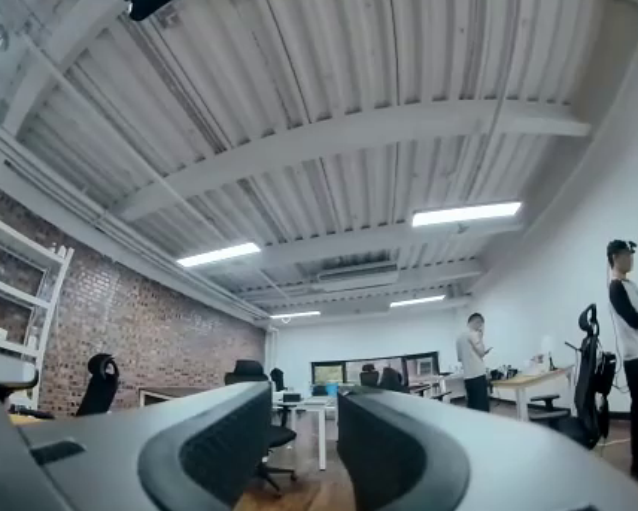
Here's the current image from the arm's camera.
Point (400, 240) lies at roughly 3058 millimeters from the camera.
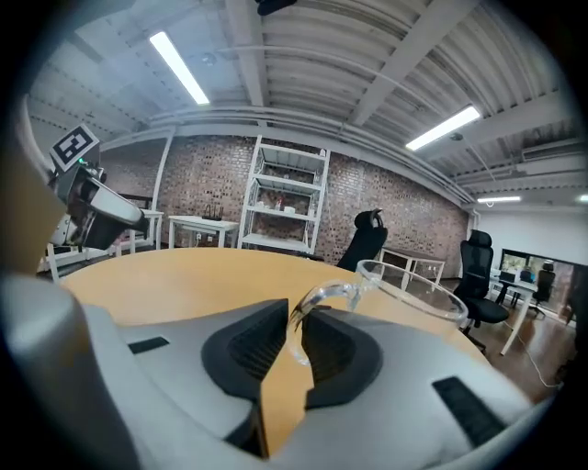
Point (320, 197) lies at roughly 1759 millimeters from the camera.
